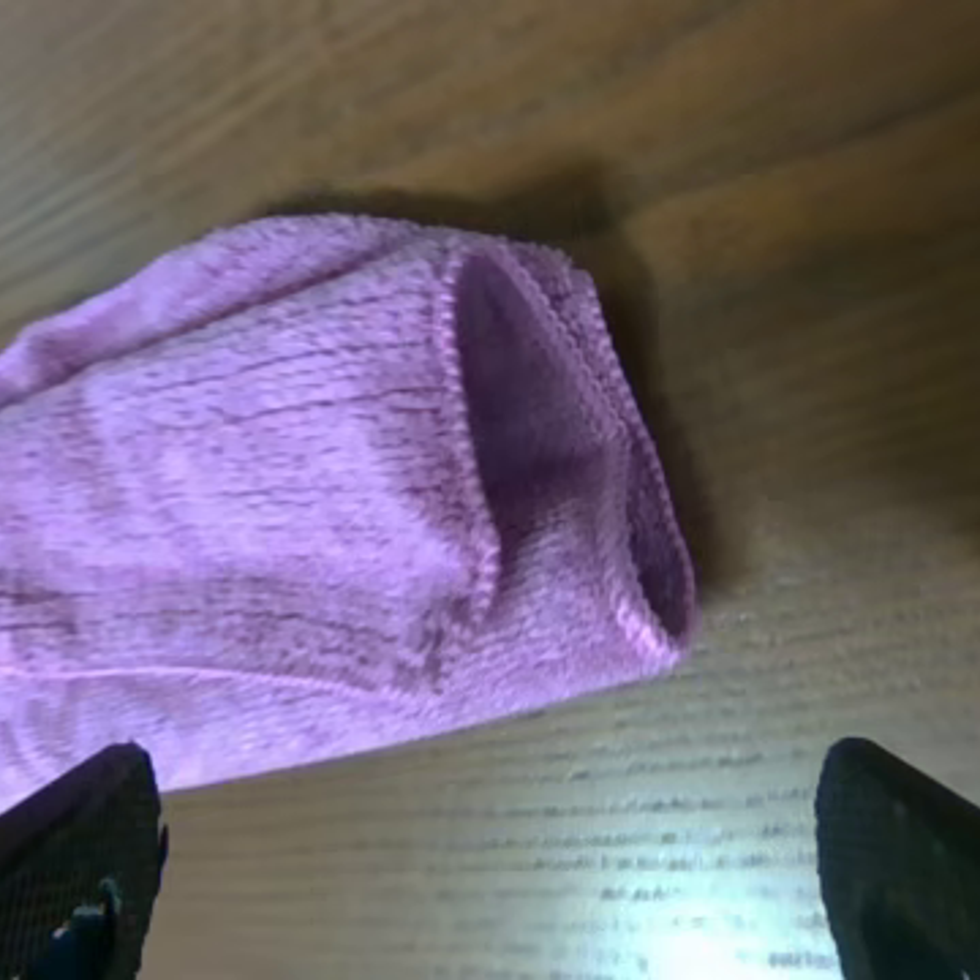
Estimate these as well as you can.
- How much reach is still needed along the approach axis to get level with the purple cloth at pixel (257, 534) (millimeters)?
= 84
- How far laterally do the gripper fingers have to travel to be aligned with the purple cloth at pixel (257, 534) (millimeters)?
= 44 to the left
